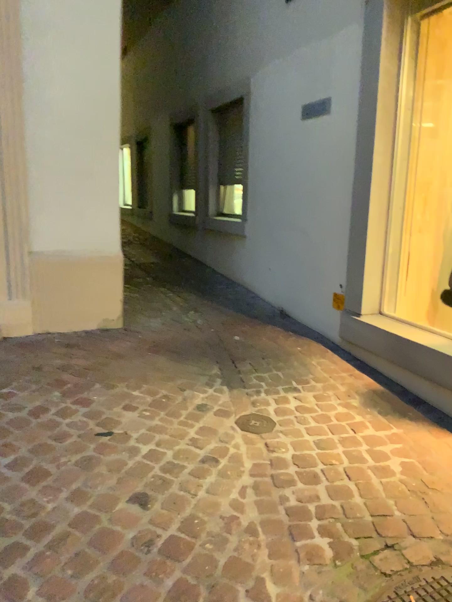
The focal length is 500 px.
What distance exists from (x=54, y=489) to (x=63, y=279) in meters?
1.80

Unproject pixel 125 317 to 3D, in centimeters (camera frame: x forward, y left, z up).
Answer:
(388, 78, -18)

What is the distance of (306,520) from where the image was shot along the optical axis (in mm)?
1783

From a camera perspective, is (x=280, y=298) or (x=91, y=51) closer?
(x=91, y=51)

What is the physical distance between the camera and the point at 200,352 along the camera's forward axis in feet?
10.7

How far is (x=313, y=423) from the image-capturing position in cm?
244

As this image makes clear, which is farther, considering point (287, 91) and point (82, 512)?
point (287, 91)

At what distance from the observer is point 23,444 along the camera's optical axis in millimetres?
2029

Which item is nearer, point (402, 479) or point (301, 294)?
point (402, 479)

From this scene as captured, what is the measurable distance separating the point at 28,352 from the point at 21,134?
1.34 metres

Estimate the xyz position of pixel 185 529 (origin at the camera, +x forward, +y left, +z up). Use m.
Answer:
(1.68, 0.13, -0.79)

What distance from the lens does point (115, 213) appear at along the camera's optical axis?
3453mm

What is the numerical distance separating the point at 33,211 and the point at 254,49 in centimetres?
258

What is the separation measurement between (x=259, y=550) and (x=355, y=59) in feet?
9.41

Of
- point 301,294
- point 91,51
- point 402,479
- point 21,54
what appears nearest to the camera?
point 402,479

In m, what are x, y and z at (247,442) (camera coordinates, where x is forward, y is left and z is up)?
(2.26, -0.10, -0.67)

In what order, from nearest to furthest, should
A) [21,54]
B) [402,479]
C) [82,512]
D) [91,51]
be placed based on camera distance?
[82,512] → [402,479] → [21,54] → [91,51]

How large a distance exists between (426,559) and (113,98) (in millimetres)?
3111

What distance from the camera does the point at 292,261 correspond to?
408 cm

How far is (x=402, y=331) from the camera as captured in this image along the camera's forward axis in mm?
2883

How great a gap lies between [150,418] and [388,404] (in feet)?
4.12

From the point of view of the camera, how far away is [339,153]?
133 inches

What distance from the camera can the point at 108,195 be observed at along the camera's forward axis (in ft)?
11.1
